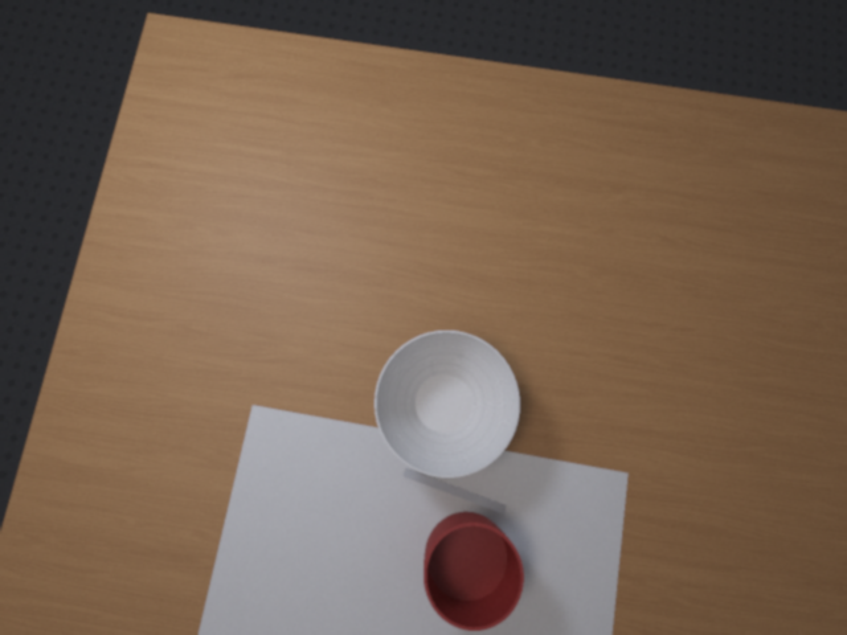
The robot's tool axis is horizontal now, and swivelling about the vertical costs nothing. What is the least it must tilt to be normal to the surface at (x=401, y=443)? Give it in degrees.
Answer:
About 29 degrees.
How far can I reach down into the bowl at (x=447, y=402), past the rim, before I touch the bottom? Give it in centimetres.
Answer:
About 7.7 centimeters.
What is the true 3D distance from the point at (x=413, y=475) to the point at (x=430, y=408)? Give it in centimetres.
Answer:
About 9.2 centimeters.
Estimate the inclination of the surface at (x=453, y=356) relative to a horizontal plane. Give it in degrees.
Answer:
About 56 degrees.
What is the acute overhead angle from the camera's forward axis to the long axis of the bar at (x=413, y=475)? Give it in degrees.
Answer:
About 75 degrees.
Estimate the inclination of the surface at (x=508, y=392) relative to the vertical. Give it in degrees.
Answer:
About 27 degrees.
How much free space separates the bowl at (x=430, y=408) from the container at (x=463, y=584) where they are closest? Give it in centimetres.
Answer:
About 5.2 centimeters.
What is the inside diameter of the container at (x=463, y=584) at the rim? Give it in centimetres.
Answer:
About 10.8 centimeters.
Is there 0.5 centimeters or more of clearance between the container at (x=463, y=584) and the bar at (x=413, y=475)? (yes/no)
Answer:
Yes.
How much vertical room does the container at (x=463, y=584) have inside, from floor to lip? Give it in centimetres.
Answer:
About 7.5 centimeters.
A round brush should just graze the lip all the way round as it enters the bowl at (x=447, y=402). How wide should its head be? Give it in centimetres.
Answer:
About 17.4 centimeters.
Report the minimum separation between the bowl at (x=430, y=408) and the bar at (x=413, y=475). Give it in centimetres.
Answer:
About 4.6 centimeters.
